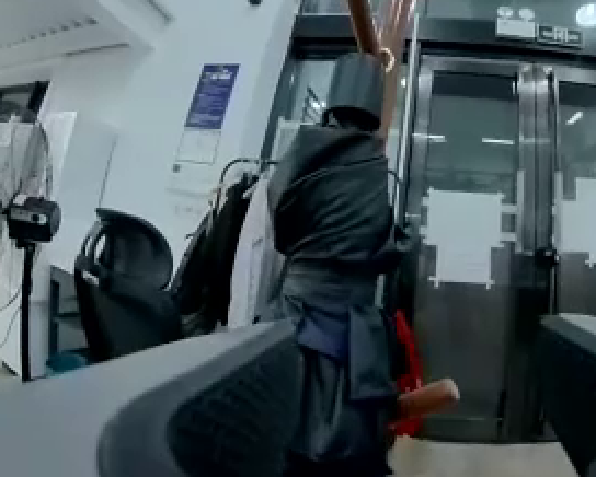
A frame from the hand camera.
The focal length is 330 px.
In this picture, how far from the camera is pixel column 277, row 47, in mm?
2038 millimetres.
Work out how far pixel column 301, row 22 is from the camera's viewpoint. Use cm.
It's roughly 210.4 centimetres from the lens.
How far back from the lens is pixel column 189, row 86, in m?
Looks like 2.108 metres.
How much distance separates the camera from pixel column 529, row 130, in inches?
Estimated at 61.4 inches.
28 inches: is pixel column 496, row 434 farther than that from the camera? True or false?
True.
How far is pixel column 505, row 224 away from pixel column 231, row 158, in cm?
About 162.7 centimetres.
